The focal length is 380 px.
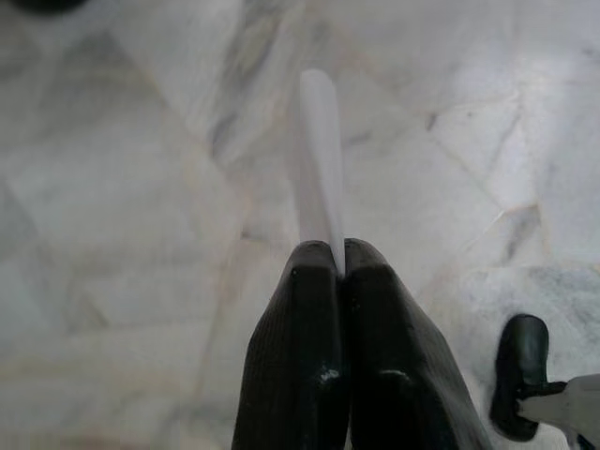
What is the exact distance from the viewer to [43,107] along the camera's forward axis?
84.3 centimetres

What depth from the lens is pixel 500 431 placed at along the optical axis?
571mm

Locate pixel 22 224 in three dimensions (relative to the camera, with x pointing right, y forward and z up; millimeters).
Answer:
(-613, 829, 7)

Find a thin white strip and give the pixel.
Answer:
(319,158)

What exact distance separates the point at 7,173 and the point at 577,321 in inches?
45.11

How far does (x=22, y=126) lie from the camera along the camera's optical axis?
0.844 m

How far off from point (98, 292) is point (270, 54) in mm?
577

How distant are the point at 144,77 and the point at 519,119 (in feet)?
2.415

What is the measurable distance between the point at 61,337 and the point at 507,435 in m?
0.865

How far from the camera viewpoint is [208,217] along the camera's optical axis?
0.684 m

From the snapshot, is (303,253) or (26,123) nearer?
(303,253)

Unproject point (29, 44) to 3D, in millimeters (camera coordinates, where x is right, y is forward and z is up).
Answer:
(-614, 853, 413)

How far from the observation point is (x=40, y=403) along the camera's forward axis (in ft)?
2.751

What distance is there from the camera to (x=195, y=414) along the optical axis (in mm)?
683

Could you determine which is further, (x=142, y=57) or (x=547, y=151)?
(x=142, y=57)

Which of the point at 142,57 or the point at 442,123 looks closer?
the point at 442,123

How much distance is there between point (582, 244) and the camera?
61.0cm

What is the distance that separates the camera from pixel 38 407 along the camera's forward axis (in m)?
0.840
